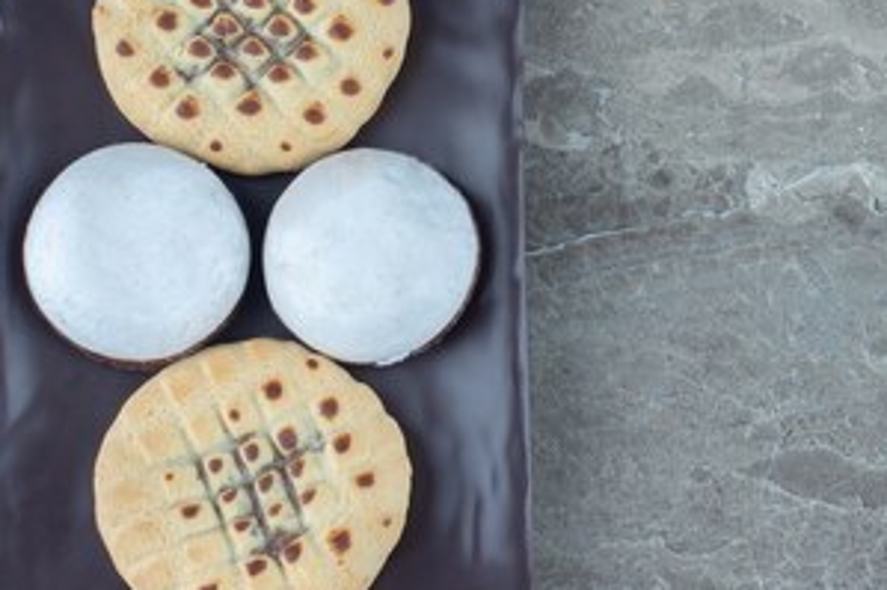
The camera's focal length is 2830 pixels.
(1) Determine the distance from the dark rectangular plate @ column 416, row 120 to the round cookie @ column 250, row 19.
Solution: 5.8 centimeters
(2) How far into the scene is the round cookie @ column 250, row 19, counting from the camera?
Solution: 83.4 centimeters
